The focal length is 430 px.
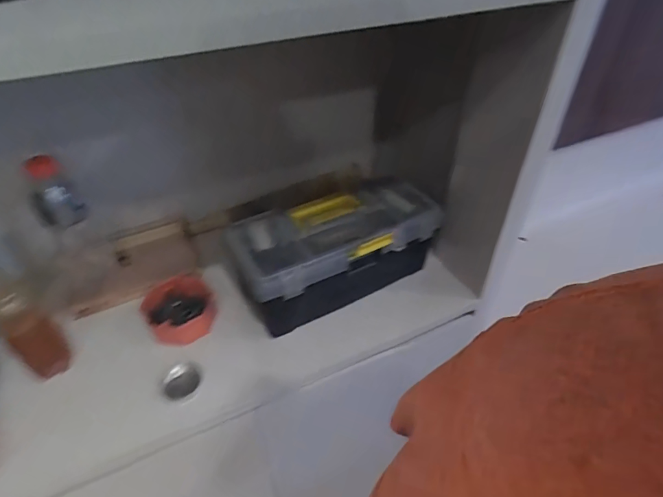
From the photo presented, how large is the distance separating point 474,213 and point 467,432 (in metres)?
0.535

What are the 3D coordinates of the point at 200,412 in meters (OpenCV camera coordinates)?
(-0.173, 0.217, 0.563)

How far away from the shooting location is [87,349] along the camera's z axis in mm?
610

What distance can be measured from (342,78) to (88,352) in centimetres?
58.6

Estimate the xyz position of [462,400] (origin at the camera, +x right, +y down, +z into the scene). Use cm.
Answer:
(6.1, 7.0, 19.6)

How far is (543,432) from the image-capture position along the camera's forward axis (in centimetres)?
15.6

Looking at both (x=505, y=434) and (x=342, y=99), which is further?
(x=342, y=99)

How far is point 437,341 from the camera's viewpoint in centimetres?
66.4

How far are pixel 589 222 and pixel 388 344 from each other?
1.209m

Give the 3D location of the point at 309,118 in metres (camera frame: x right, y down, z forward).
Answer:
(-0.044, -0.255, 0.836)

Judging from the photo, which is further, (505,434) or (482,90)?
(482,90)

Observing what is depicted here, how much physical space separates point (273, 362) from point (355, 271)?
7.02 inches

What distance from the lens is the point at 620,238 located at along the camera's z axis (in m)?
1.532

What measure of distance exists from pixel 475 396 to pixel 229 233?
0.491m

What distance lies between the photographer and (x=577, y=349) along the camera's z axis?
157 mm

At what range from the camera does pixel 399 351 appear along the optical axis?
0.650 meters

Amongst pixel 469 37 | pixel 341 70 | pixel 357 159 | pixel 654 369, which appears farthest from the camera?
pixel 357 159

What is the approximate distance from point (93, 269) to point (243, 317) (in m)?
0.281

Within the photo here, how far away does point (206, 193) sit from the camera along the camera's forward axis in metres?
0.850

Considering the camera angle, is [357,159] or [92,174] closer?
[92,174]

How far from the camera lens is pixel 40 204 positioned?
2.018ft

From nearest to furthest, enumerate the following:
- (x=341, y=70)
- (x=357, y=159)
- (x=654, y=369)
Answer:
(x=654, y=369)
(x=341, y=70)
(x=357, y=159)

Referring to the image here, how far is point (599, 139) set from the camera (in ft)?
4.141
